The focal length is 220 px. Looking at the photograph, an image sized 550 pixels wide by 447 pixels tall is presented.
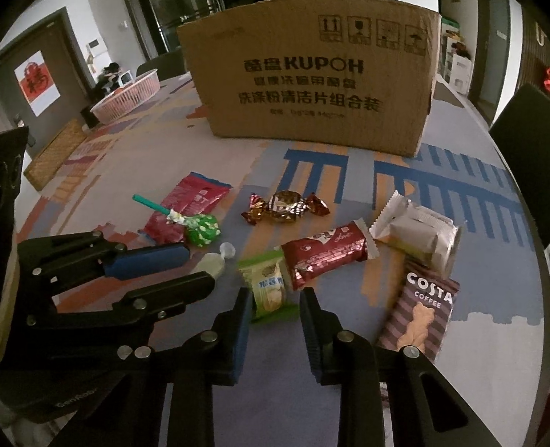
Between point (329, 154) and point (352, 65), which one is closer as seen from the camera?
point (352, 65)

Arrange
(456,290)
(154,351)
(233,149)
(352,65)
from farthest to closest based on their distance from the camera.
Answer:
(233,149), (352,65), (456,290), (154,351)

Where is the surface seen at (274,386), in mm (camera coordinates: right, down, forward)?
(0, 92, 103)

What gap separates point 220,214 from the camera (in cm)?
18.5

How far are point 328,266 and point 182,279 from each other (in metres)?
0.08

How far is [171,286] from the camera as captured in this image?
105 mm

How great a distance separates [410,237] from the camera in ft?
0.40

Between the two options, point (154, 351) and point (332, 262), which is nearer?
point (154, 351)

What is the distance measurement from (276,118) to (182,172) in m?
0.12

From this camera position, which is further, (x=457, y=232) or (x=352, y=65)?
(x=352, y=65)

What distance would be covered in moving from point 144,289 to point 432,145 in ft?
0.97

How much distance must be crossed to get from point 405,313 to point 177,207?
0.18 metres

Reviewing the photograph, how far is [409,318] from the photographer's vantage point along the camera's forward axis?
0.10 meters

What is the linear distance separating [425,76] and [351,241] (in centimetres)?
14.6

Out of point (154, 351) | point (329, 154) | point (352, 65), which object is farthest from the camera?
point (329, 154)

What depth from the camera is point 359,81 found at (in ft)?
0.48

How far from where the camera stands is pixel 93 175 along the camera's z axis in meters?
0.30

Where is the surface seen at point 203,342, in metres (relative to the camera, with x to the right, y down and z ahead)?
(-0.026, 0.043, 0.071)

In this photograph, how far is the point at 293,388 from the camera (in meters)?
0.10

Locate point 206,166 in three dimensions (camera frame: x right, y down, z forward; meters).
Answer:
(-0.074, -0.062, 0.230)

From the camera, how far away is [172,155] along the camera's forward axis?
10.35 inches

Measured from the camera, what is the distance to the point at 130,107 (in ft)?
1.63

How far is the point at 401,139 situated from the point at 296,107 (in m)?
0.10
